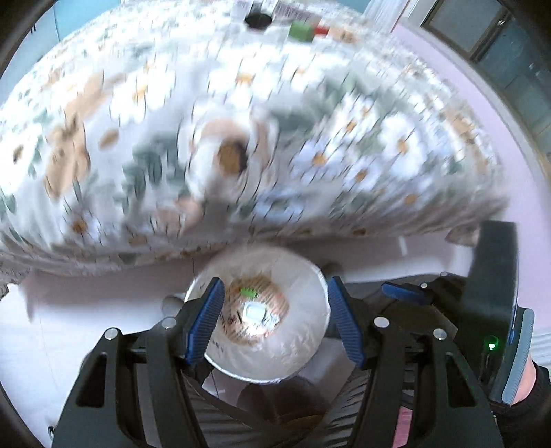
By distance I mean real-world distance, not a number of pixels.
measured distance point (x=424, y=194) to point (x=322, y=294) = 25 centimeters
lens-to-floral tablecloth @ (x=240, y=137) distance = 15 centimeters
